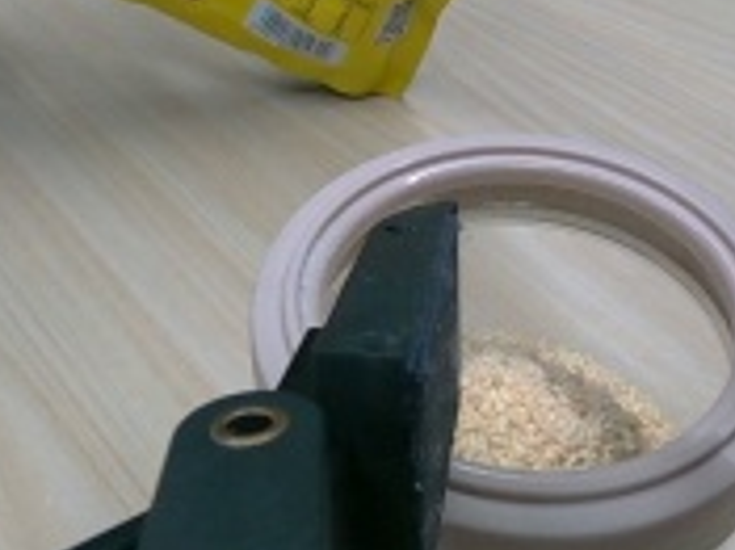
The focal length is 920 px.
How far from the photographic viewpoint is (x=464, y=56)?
358 millimetres

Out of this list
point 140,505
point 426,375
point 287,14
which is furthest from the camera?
point 287,14

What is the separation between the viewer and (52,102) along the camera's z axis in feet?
1.098

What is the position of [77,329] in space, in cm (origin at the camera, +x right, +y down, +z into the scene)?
(-7.4, 1.4, 25.7)

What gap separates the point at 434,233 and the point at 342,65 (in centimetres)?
23.5

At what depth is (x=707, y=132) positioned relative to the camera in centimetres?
31.8

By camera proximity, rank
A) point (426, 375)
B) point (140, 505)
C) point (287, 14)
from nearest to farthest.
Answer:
1. point (426, 375)
2. point (140, 505)
3. point (287, 14)

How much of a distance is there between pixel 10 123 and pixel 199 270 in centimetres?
10.1

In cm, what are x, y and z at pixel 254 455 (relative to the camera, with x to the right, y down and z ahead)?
(-0.8, 1.3, 6.8)

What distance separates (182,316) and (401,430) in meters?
0.193

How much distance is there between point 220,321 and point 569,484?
0.536 ft

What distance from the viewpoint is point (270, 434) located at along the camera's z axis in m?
0.070

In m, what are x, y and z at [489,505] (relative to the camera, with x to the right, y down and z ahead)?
(0.014, 0.027, 0.106)

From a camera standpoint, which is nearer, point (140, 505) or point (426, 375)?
point (426, 375)

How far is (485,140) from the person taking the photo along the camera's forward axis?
0.516ft

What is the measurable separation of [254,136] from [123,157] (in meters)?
0.042

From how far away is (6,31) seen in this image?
1.217 feet

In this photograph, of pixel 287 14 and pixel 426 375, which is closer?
pixel 426 375

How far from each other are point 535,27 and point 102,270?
204mm

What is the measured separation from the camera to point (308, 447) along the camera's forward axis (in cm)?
6.8

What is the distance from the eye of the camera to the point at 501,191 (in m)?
0.158

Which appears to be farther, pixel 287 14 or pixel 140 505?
pixel 287 14

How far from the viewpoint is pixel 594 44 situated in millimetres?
366
